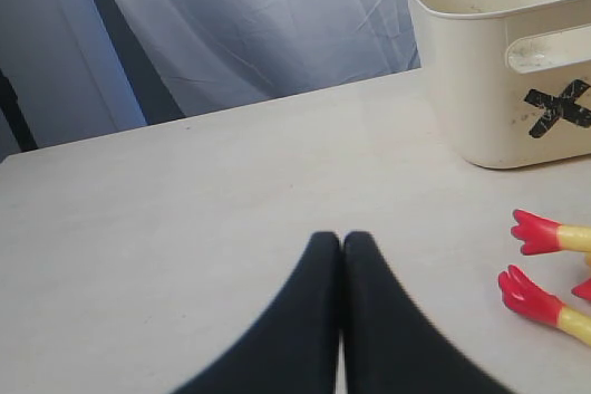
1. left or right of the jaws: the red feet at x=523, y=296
Right, that's it.
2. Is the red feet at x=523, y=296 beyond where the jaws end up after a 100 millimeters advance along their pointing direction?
Yes
